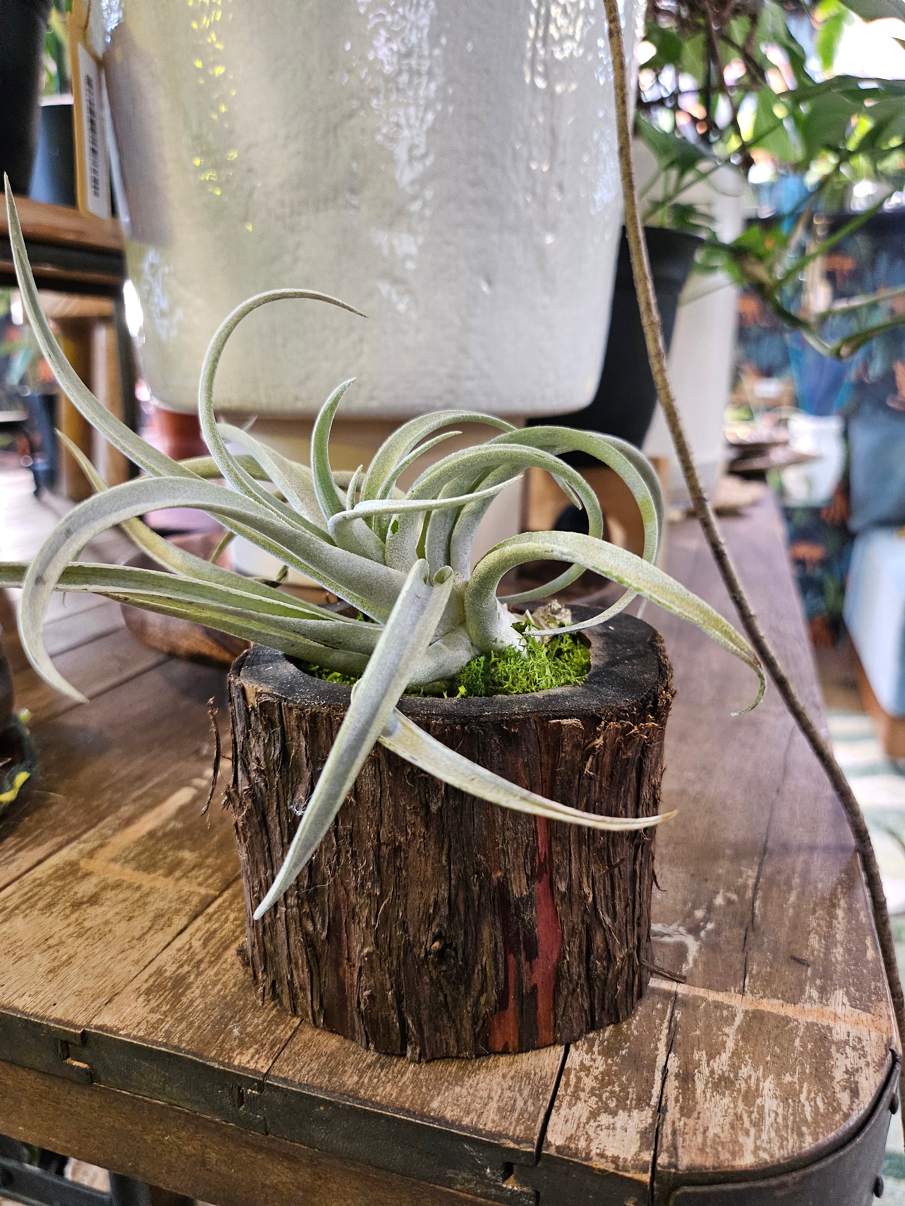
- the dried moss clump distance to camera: 35.1 cm
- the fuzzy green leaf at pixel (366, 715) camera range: 26.9 cm
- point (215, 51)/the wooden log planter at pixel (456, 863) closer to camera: The wooden log planter at pixel (456, 863)
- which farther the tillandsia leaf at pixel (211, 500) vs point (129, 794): Point (129, 794)
